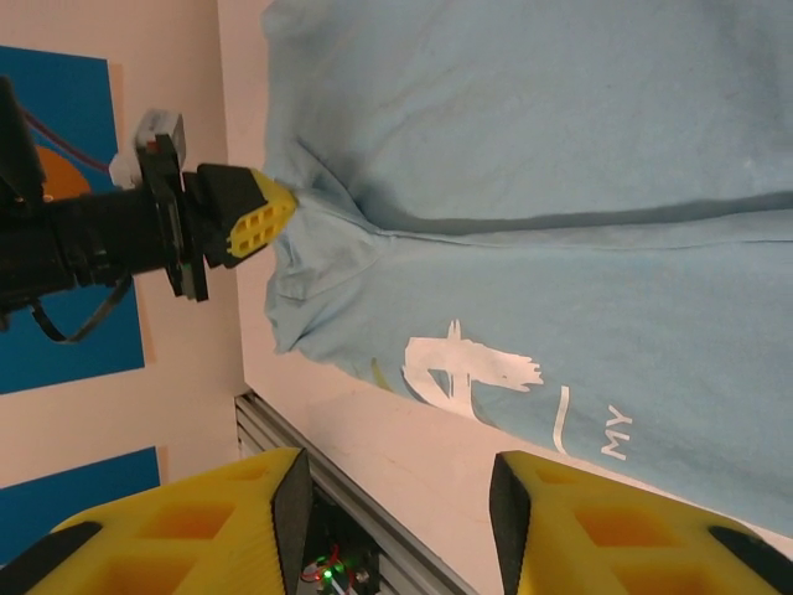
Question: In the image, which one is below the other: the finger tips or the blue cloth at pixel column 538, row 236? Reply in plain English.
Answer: The finger tips appear below the blue cloth at pixel column 538, row 236 in the image.

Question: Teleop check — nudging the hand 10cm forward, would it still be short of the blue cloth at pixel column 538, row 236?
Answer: Yes.

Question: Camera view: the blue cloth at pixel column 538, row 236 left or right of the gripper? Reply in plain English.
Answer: The blue cloth at pixel column 538, row 236? right.

